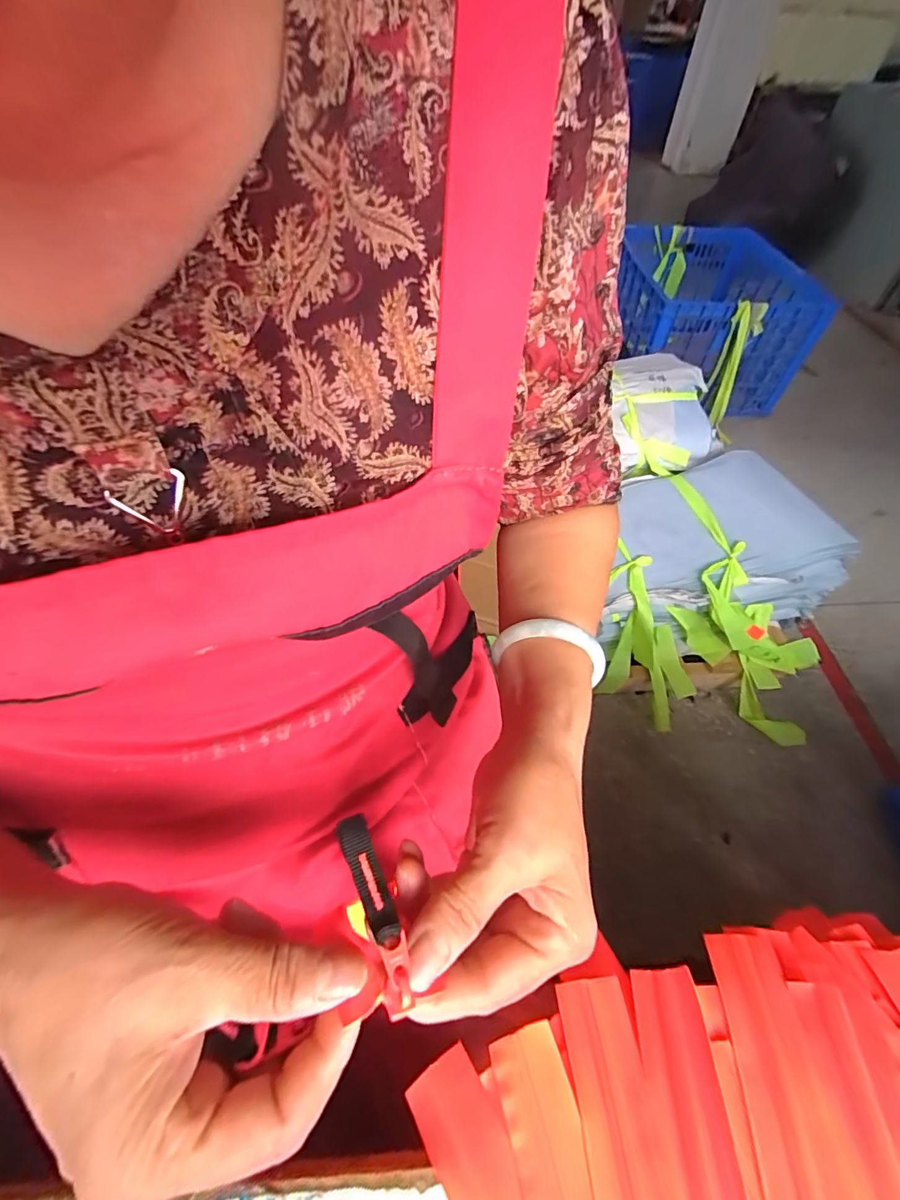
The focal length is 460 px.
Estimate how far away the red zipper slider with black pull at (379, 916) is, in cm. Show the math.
Opposite edges: (347, 817), (399, 1018)
True size ≈ 8.1 cm
Size in pixels = √((399 − 347)² + (1018 − 817)²) = 208 px
Depth = focal length × true size ÷ size in pixels = 460 × 8.1 ÷ 208 = 17.9 cm
